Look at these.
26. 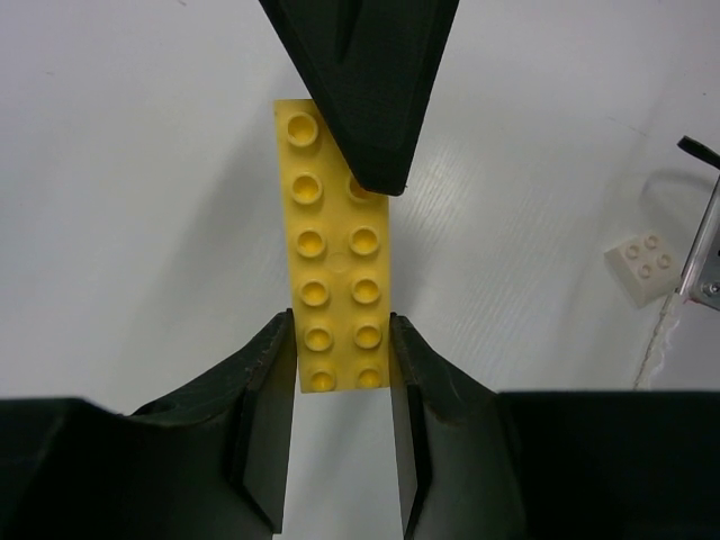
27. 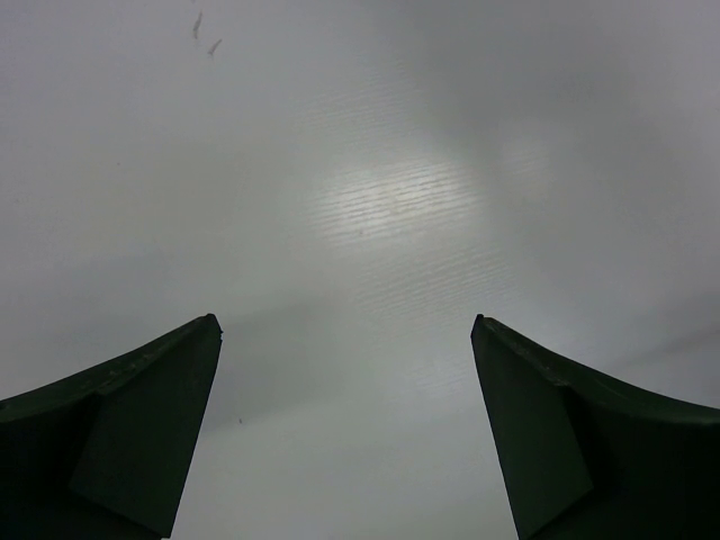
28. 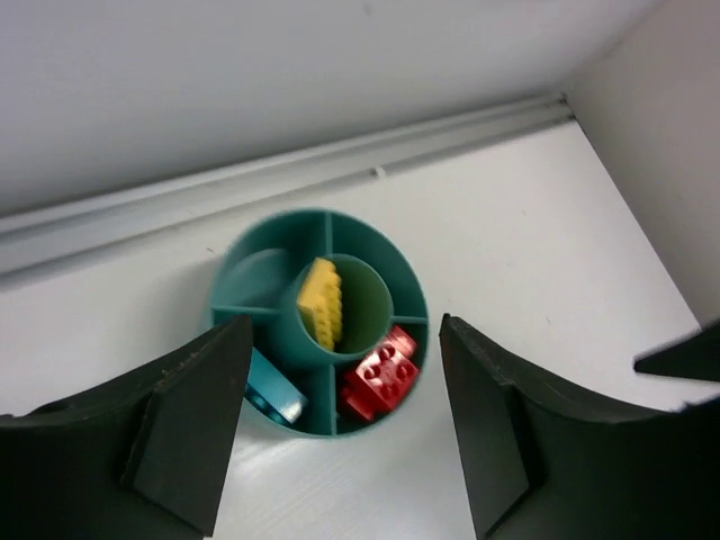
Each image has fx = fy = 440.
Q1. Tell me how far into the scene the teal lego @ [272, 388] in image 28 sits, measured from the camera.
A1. 10.4 in

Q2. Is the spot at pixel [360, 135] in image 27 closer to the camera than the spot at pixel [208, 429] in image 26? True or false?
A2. false

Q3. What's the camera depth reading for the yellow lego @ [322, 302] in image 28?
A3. 9.8 in

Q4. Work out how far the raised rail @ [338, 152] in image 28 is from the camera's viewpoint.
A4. 18.7 in

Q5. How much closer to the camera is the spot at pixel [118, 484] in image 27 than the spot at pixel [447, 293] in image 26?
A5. 9.7 in

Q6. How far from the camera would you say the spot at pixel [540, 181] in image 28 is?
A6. 22.8 in

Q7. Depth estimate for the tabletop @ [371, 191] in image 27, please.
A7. 12.7 in

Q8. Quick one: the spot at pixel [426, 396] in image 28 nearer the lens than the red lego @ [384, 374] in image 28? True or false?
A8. false

